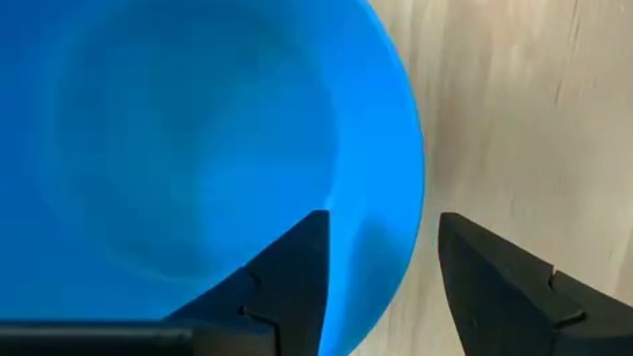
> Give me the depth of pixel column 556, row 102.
around 12.8 cm
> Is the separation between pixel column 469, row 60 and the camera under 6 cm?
no
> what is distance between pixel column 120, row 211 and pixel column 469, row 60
around 11.8 cm
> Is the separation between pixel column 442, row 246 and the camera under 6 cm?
no
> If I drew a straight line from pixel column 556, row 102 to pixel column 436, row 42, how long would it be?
around 4.2 cm
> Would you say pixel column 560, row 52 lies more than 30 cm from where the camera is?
no
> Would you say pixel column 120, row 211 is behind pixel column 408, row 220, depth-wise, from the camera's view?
yes
